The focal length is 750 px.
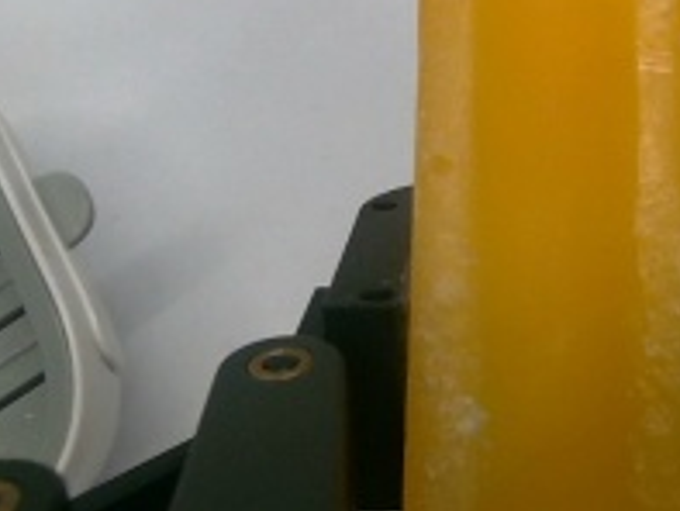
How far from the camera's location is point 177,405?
22.2cm

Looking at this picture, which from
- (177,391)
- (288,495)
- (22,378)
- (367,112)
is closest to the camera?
(288,495)

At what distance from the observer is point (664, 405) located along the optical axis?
6.8 centimetres

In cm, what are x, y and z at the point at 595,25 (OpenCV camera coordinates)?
(2.8, -2.6, 8.0)

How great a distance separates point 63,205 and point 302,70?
0.095 metres

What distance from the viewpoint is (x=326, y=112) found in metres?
0.248

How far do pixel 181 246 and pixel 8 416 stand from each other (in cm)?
7.1

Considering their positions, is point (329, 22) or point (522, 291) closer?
point (522, 291)

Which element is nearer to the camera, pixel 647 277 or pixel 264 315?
pixel 647 277

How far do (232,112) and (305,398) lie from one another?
18.8cm

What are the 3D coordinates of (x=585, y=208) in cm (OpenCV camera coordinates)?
(2.5, -0.5, 7.5)

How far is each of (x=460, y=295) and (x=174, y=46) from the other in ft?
0.679

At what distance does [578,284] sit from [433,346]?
0.052ft

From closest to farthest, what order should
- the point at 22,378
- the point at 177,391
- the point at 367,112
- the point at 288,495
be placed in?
the point at 288,495, the point at 22,378, the point at 177,391, the point at 367,112

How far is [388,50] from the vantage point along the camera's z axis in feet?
0.835

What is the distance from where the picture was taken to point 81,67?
0.847 ft

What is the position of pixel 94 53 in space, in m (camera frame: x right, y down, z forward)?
(-0.076, -0.064, 0.260)

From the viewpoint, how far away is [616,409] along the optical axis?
0.227 feet

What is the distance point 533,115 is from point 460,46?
0.038ft

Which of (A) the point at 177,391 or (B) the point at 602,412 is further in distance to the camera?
(A) the point at 177,391

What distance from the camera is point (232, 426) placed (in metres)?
0.072

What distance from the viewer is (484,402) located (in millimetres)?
72

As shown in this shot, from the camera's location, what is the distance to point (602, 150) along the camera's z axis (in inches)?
2.99
